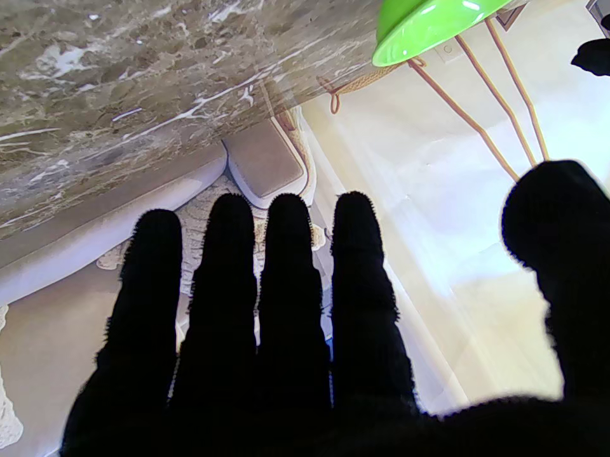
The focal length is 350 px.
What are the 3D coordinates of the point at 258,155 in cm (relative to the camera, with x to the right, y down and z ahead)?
(-7.1, -11.0, 51.5)

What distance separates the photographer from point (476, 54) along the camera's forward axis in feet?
2.17

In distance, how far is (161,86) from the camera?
254 mm

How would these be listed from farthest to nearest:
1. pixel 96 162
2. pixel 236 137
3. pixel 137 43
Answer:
pixel 236 137
pixel 96 162
pixel 137 43

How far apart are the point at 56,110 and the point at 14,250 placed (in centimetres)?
31.7

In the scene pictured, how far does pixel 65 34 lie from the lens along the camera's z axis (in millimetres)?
156

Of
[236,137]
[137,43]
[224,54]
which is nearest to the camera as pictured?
[137,43]

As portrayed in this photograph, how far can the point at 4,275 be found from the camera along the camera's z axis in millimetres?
413

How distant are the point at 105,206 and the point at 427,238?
0.49 m

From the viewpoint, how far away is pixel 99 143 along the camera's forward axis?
29.9 cm

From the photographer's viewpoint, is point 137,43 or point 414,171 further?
point 414,171

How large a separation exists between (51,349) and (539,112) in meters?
0.88

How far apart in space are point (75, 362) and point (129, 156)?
276mm

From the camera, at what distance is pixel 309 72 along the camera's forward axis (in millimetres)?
390

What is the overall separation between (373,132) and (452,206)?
180mm

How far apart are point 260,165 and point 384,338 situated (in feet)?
1.47

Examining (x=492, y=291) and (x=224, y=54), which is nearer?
(x=224, y=54)

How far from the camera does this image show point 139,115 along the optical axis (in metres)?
0.28

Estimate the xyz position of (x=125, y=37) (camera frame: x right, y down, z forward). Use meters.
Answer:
(-0.099, -0.105, 0.180)

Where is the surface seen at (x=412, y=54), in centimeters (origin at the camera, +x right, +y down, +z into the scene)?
(10.2, -16.7, 34.0)

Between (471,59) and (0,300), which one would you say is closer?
(0,300)

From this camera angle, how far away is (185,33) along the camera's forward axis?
20.6 cm

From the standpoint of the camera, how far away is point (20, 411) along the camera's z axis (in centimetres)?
39.5
